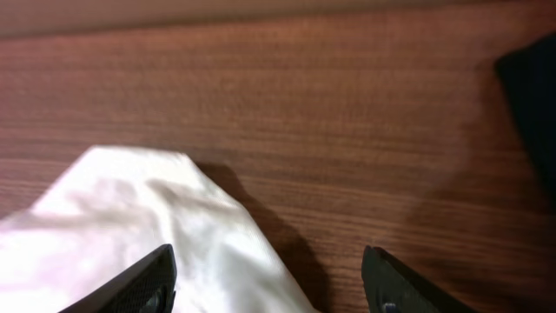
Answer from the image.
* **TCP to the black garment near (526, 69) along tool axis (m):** 0.058
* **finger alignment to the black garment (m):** 0.112 to the right / 0.054 up
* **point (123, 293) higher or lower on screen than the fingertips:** lower
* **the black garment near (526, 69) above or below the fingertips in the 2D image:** above
